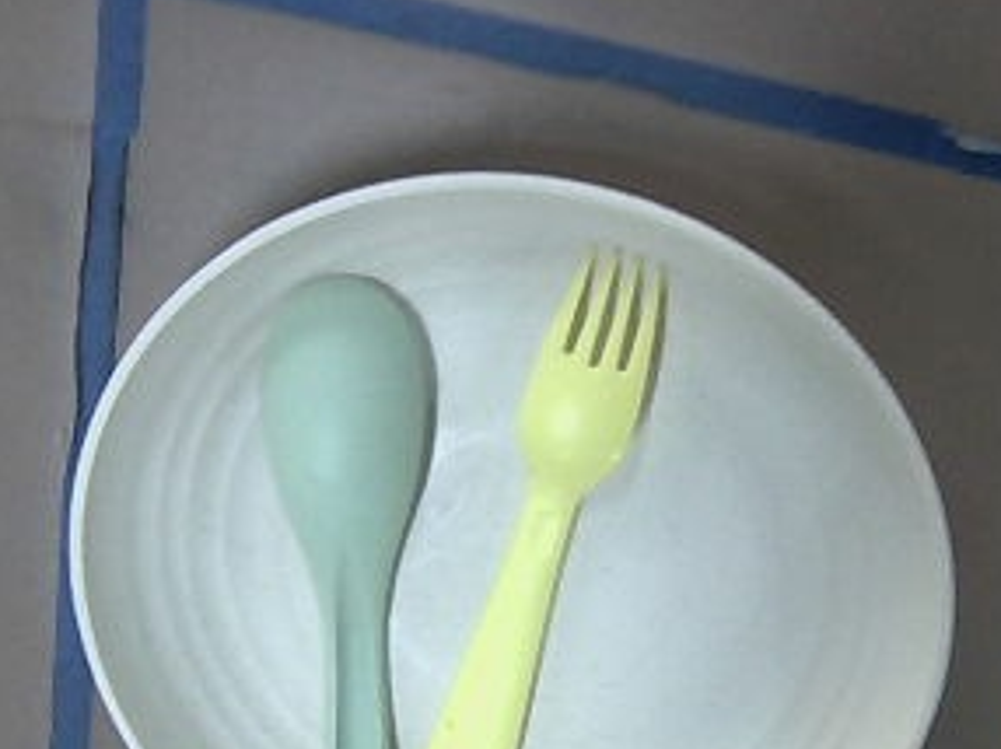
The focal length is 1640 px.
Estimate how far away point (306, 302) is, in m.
0.364
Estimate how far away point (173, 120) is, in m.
0.355
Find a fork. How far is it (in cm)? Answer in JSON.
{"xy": [596, 351], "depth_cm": 36.5}
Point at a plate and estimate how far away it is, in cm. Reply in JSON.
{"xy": [754, 610], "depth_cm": 40.3}
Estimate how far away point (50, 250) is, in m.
0.366
